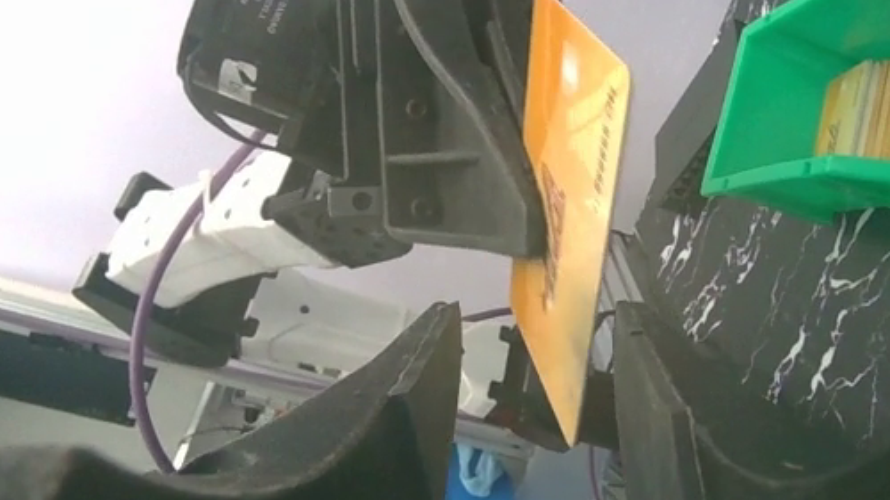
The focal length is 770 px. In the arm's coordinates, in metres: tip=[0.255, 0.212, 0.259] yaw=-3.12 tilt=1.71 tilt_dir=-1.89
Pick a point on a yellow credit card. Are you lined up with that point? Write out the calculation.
Yellow credit card: at (579, 73)
Spot straight below the gripper: (575, 329)
Offset right in the picture ≈ 0.043 m
Offset up in the picture ≈ 0.017 m
Picture right, in the arm's axes = (cos(yaw), sin(yaw)) = (cos(-3.12), sin(-3.12)) = (-1.000, -0.022)
Picture up, in the arm's axes = (-sin(yaw), cos(yaw)) = (0.022, -1.000)
Move = offset right × picture right + offset up × picture up = 0.043 × (-1.000, -0.022) + 0.017 × (0.022, -1.000) = (-0.043, -0.018) m
Target = tip + move = (0.255, 0.212) + (-0.043, -0.018) = (0.212, 0.194) m
Distance to move = √((-0.043)² + (-0.018)²) = 0.047 m
Lined up (within 0.02 m)? 0.047 ≥ 0.02, so no
